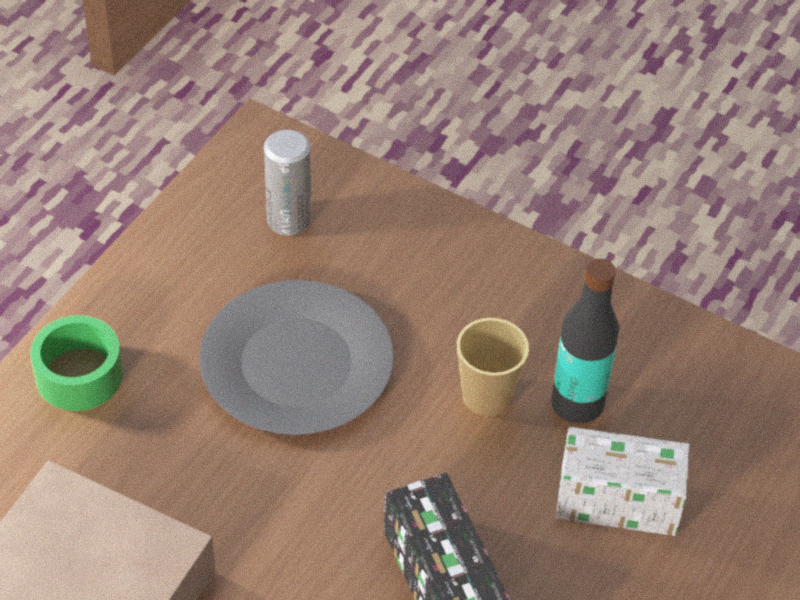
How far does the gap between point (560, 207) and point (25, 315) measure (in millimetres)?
1015

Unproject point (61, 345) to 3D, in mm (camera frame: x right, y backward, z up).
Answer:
(-381, -2081, -51)

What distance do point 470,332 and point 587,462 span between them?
0.667 ft

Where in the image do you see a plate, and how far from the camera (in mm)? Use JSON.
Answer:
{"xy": [296, 357], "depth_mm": 2093}

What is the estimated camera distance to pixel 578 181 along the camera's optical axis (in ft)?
11.635

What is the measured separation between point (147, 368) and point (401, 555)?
1.260ft

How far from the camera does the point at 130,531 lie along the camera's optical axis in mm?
1865

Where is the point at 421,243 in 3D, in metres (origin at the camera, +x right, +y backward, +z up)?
(0.026, -2.211, 0.068)

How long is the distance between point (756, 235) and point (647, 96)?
1.324 ft

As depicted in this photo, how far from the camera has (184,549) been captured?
1.853 meters

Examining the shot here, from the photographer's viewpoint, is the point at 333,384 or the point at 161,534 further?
the point at 333,384

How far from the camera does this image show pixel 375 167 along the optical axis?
228.7cm

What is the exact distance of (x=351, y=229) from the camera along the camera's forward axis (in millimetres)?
2222

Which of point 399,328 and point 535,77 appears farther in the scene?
point 535,77

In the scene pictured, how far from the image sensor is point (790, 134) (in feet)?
11.949

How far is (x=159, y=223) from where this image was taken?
2.219m

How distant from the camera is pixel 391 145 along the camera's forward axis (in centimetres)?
359.2

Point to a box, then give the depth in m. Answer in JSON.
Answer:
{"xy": [623, 481], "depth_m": 1.912}

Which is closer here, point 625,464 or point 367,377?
point 625,464
